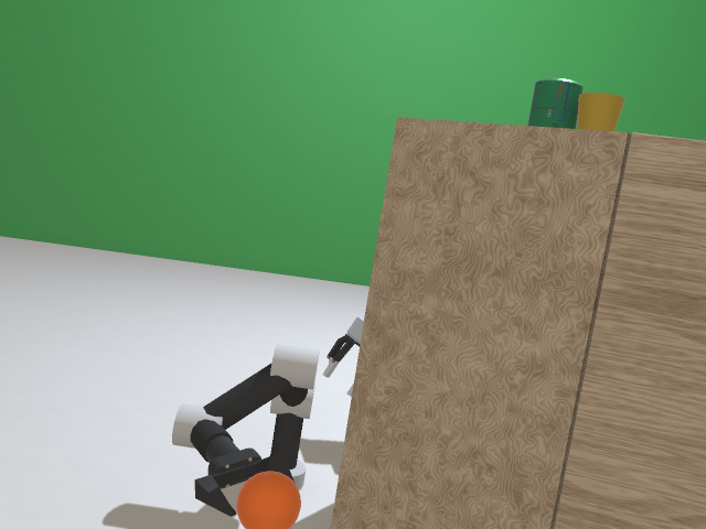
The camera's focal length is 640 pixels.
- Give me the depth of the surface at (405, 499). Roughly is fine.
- approx. 36 inches
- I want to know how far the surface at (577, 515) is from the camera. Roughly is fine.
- approx. 31 inches
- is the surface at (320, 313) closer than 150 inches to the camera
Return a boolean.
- true
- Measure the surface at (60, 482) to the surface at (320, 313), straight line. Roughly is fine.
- approx. 74 inches
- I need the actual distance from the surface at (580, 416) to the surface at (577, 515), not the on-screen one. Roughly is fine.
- approx. 5 inches
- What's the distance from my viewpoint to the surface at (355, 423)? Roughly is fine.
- approx. 38 inches
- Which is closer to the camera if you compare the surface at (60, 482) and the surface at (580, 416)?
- the surface at (580, 416)
